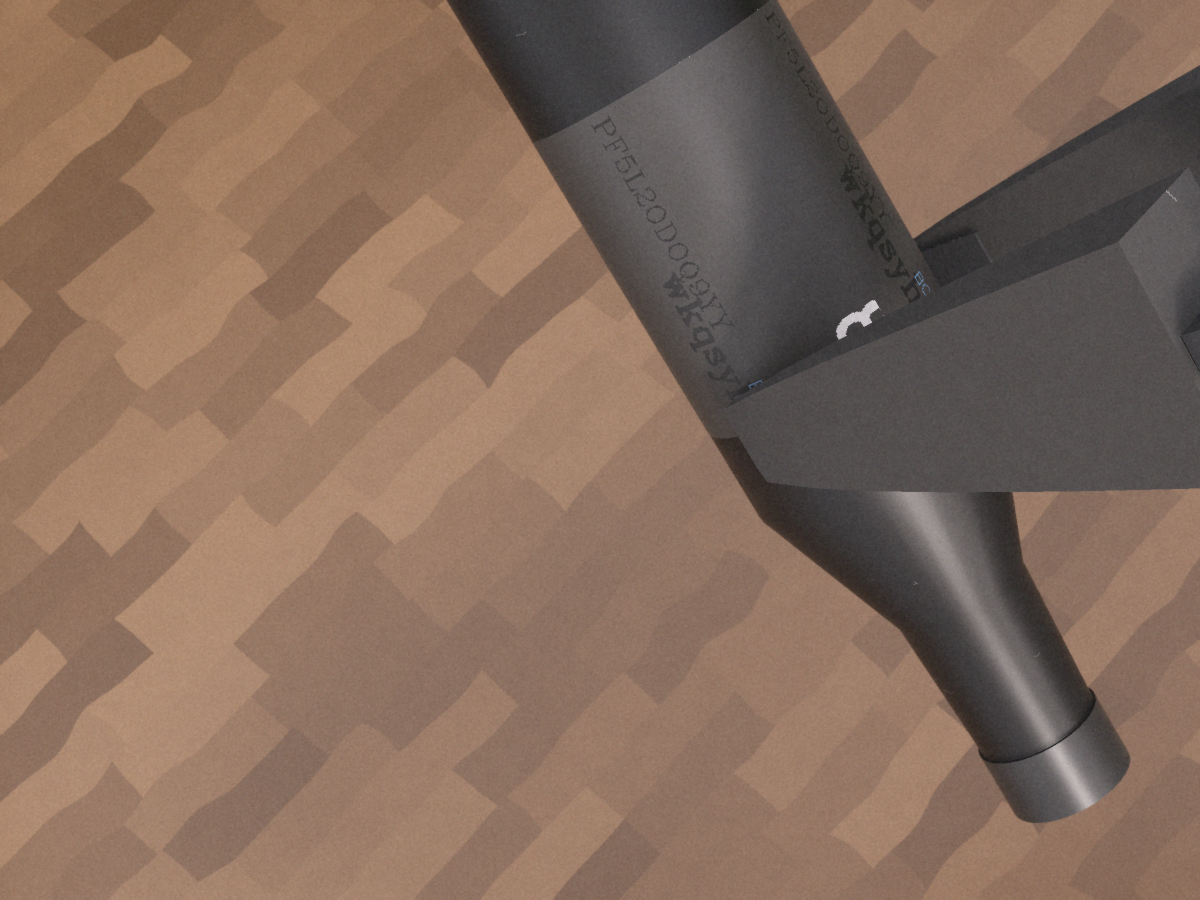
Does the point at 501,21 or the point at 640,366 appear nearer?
the point at 501,21

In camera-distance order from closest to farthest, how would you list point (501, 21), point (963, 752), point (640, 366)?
point (501, 21) < point (963, 752) < point (640, 366)

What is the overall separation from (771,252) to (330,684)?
3.935 ft

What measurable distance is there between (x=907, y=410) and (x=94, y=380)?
1.356m

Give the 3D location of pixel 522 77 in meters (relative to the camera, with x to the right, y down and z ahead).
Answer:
(-0.016, -0.076, 0.424)

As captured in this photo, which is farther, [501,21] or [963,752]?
[963,752]

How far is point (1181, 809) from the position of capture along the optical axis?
1.550 metres

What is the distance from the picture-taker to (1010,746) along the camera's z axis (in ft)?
1.529

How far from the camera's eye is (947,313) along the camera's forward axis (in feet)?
1.186

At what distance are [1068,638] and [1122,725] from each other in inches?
3.02

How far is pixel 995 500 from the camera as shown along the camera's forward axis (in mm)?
448

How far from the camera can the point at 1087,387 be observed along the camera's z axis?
1.139 ft

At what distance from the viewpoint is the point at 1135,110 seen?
0.424 m

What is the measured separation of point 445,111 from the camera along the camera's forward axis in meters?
1.744

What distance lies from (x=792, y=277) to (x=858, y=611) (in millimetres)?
1199

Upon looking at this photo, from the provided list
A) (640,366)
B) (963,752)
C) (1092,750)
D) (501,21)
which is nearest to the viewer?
(501,21)

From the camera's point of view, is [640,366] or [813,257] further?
[640,366]

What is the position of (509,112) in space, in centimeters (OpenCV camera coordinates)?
(-7.6, -28.4, 174.5)

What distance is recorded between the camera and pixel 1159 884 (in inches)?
60.26

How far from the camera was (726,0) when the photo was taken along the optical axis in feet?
1.366

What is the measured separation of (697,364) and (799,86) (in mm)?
61

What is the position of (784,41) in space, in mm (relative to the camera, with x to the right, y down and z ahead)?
(38, -84, 426)

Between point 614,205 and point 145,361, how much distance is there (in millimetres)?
1291
